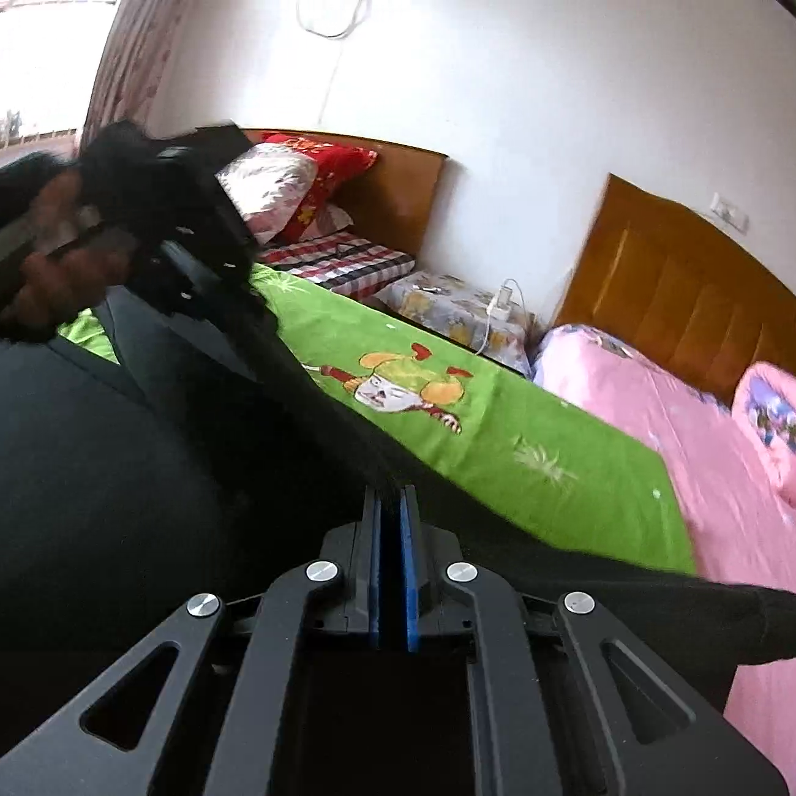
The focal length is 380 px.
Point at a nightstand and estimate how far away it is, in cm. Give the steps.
Location: (461, 305)
Opposite edges: (394, 282), (527, 341)
Size in the image = sqrt((527 - 394)**2 + (341 - 282)**2) = 145 px
Actual size ~ 49.7 cm
Depth = focal length * actual size / size in the image = 380 * 49.7 / 145 = 130.2 cm
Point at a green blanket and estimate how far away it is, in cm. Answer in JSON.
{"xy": [443, 429], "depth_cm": 31.8}
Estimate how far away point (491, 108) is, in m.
1.123
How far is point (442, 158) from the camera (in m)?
1.285
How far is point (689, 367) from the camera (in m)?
1.093
